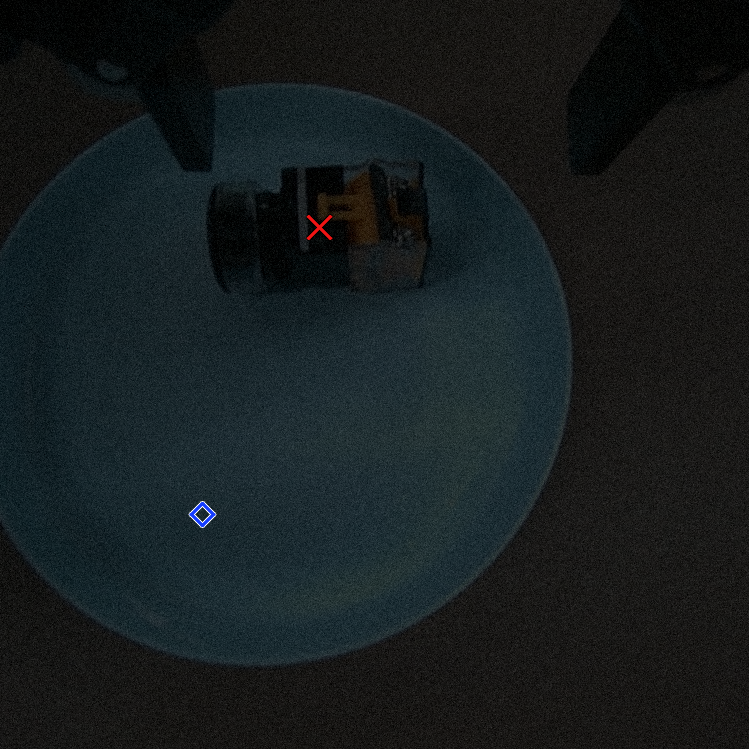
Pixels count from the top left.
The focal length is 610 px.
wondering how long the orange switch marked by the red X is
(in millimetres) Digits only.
67

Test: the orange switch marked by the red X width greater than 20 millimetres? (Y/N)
Y

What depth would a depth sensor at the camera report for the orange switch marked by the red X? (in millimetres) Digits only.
177

